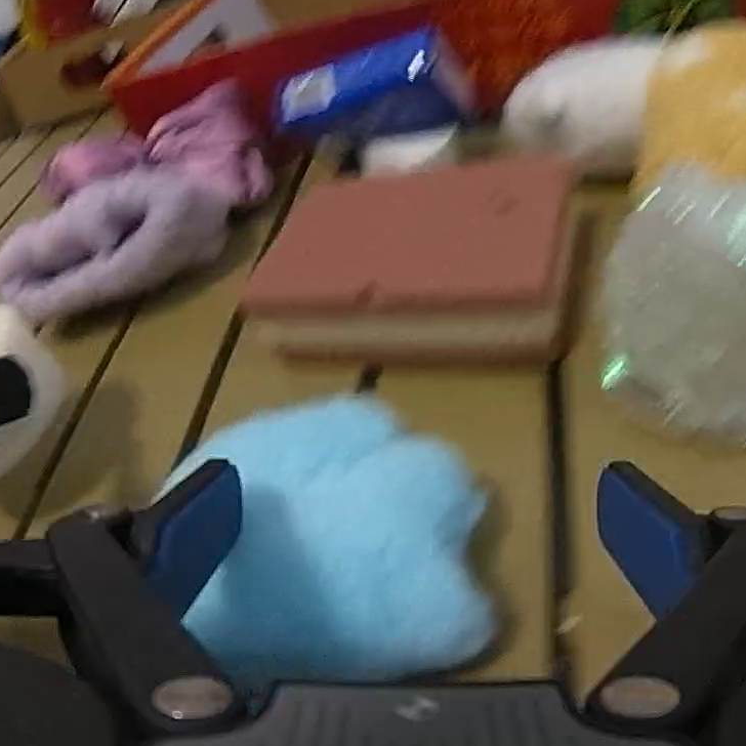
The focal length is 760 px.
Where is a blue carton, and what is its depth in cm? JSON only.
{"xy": [403, 84], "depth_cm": 30.4}
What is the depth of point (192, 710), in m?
0.05
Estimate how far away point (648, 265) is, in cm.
17.5
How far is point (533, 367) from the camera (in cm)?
23.0
